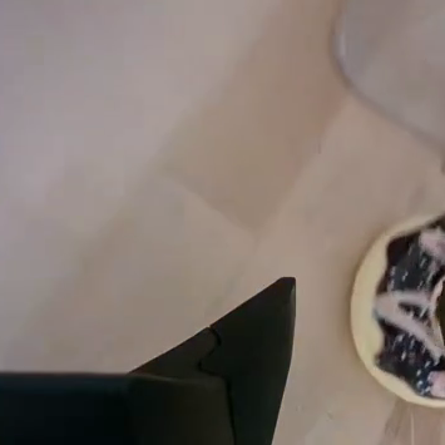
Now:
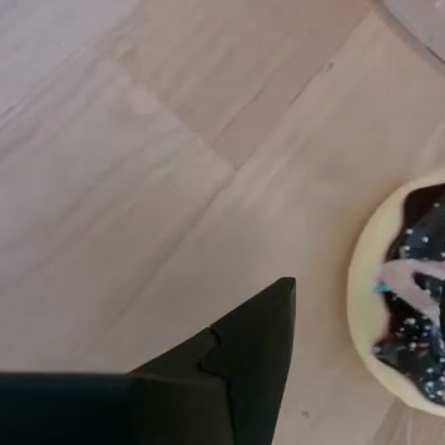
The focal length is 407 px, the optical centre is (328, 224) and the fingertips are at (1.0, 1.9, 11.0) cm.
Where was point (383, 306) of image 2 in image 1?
[378, 328]
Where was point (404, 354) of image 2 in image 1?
[398, 362]
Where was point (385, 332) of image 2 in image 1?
[382, 348]
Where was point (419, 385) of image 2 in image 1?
[412, 384]
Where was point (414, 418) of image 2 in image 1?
[414, 412]
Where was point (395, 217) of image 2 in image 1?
[381, 258]
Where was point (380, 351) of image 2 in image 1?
[380, 362]
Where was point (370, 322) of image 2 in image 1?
[370, 341]
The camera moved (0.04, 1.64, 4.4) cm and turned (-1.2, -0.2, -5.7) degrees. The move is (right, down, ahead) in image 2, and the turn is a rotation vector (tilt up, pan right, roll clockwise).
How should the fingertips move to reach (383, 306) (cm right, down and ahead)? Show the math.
Match in image 1: (378, 328)
Lens distortion: small
Without the rotation = (378, 328) rotated by (1.2, 0.2, 5.7) degrees = (369, 324)
Disparity in y = 324 - 306 = 18 px
Pixels from centre = 324 - 224 = 100 px
Depth = (focal length * move down - pixels from centre * move ahead) / disparity = (407 * 1.64 - 100 * 4.4) / 18 = (667.48 - 440) / 18 = 227.48 / 18 = 12.6 cm
Right of the camera = (x - centre x) * depth / focal length = (383 - 328) * 12.6 / 407 = 1.7 cm
Down from the camera = (y - centre y) * depth / focal length = (306 - 224) * 12.6 / 407 = 2.5 cm
From the fingertips = (right, down, depth) - fingertips = (1.7, 2.5, 12.6) - (1.0, 1.9, 11.0) = (0.7, 0.6, 1.6) cm
Would closing now pinch that exact spot? maybe
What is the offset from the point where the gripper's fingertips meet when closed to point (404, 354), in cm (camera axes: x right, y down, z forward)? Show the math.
Match in image 1: (398, 362)
Lens distortion: small
Without the rotation = (398, 362) rotated by (1.2, 0.2, 5.7) degrees = (385, 359)
Disparity in x = 385 - 404 = -19 px
Pixels from centre = 385 - 328 = 57 px
Depth = (focal length * move right - pixels from centre * move ahead) / disparity = (407 * 0.04 - 57 * 4.4) / (-19) = (16.28 - 250.8) / (-19) = -234.52 / (-19) = 12.3 cm
Right of the camera = (x - centre x) * depth / focal length = (404 - 328) * 12.3 / 407 = 2.3 cm
Down from the camera = (y - centre y) * depth / focal length = (354 - 224) * 12.3 / 407 = 3.9 cm
From the fingertips = (right, down, depth) - fingertips = (2.3, 3.9, 12.3) - (1.0, 1.9, 11.0) = (1.3, 2.0, 1.3) cm
Would closing now pinch that exact spot? no
